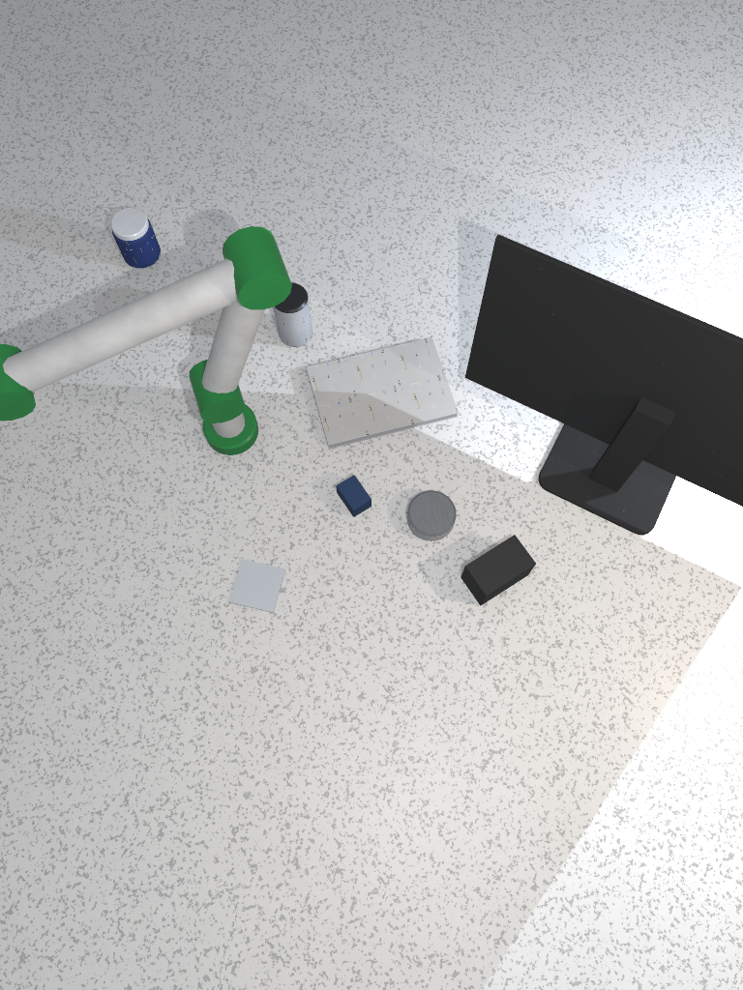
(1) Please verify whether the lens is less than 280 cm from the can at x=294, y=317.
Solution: Yes
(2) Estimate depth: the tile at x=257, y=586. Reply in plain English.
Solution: 136 cm from the camera.
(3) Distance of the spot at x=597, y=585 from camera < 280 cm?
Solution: Yes
